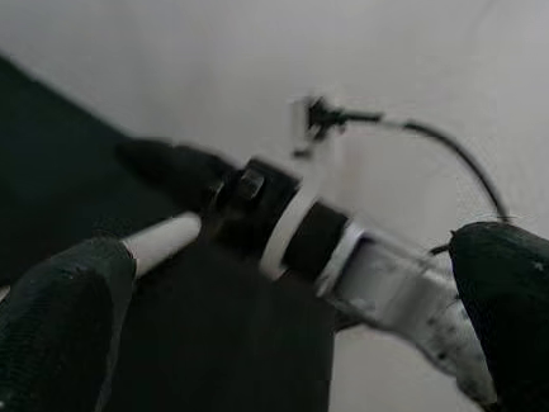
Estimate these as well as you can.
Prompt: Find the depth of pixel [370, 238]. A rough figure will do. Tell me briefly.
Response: Roughly 11 inches from the viewpoint.

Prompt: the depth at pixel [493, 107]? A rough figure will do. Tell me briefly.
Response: Looks like 25 inches.

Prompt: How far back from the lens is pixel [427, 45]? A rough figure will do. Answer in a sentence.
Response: That's 25 inches.

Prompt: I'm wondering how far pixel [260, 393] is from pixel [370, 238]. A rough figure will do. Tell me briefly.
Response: Around 7 inches.

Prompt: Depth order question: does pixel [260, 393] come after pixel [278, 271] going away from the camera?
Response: Yes

